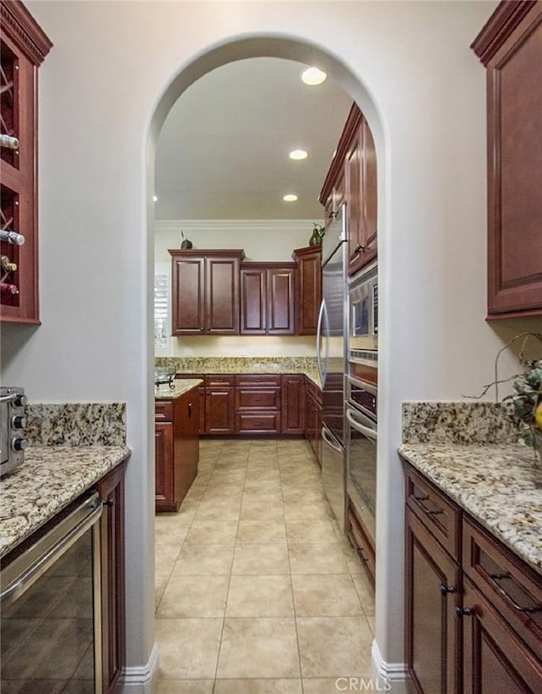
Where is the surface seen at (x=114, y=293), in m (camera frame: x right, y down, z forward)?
(-0.55, -0.19, 1.40)

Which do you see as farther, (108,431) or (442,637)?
(108,431)

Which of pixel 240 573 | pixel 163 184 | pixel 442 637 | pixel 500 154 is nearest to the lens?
pixel 442 637

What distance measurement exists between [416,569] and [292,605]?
90 centimetres

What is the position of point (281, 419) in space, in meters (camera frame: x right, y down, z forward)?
(0.14, 0.94, 5.14)

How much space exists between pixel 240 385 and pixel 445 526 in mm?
4157

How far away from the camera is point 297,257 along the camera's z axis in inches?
211

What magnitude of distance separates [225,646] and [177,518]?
1312mm

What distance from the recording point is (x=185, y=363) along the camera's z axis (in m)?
5.72

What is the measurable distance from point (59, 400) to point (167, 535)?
5.22ft

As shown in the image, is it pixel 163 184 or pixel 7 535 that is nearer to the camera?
pixel 7 535

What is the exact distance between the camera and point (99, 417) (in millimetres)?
1398

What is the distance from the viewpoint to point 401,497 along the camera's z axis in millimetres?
1404

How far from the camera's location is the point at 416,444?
4.58 ft

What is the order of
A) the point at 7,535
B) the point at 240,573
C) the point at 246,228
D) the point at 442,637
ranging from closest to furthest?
the point at 7,535, the point at 442,637, the point at 240,573, the point at 246,228

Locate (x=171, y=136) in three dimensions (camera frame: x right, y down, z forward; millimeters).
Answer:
(-828, -1747, 3295)

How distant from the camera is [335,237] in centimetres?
255

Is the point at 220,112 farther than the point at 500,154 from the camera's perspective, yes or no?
Yes

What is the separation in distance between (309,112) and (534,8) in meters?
2.05

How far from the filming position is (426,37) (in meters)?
1.42

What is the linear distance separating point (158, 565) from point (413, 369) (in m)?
1.84

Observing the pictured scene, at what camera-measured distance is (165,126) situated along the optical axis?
3.12 meters

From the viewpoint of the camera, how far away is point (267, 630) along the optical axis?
1.76 metres
